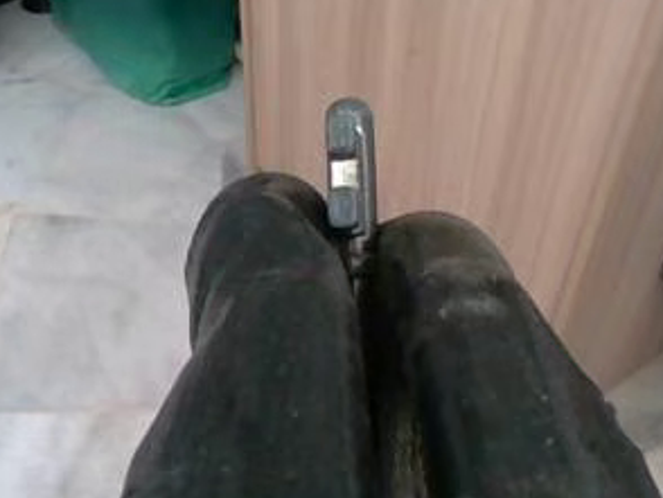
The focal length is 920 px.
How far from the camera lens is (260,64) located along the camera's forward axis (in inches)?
48.76

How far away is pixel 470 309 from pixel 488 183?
0.907m

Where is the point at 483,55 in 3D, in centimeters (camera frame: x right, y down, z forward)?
(14.4, -18.5, 88.4)

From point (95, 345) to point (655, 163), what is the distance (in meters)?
0.752

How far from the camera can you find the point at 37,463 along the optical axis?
3.600 ft

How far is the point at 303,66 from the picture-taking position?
115.1 cm

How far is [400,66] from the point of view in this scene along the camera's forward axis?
996 millimetres

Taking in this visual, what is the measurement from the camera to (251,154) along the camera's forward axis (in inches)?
54.47

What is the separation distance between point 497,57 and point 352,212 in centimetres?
81.9

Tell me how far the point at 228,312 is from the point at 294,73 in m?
1.133

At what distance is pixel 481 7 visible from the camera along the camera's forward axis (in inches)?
33.91

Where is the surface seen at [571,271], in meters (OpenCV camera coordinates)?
(0.238, 0.023, 0.913)

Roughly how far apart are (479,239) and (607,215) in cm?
82.1

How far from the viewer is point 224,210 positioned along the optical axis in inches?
3.42

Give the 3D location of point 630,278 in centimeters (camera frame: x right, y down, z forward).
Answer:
(32.1, 3.2, 99.0)

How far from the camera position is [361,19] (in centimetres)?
101.4

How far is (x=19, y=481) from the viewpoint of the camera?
1.079m
